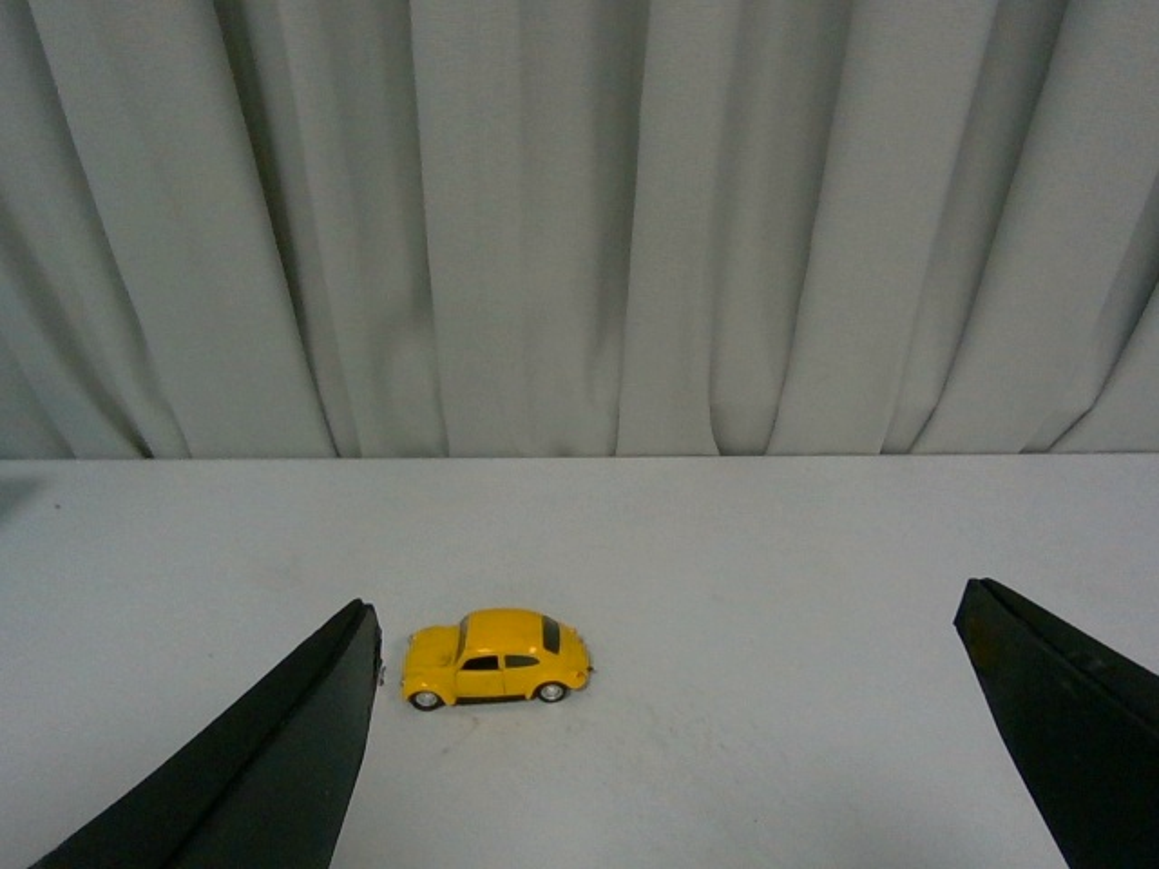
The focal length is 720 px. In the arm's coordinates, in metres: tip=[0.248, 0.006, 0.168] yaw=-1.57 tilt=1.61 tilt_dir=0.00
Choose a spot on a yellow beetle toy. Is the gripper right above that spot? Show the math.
Yellow beetle toy: at (498, 658)
Where the gripper would land: below the image
Gap right in the image: about -0.053 m
Gap up in the image: about 0.198 m
Image right, in the arm's axes = (cos(yaw), sin(yaw)) = (cos(-1.57), sin(-1.57)) = (0.001, -1.000)
Image up, in the arm's axes = (-sin(yaw), cos(yaw)) = (1.000, 0.001)
Move = gap right * image right + gap up * image up = -0.053 * (0.001, -1.000) + 0.198 * (1.000, 0.001) = (0.198, 0.053) m
Goal = tip + move = (0.248, 0.006) + (0.198, 0.053) = (0.446, 0.059) m
Distance to move = sqrt(0.198^2 + 0.053^2) = 0.205 m
Lined up (within 0.02 m)? 0.205 >= 0.02, so no
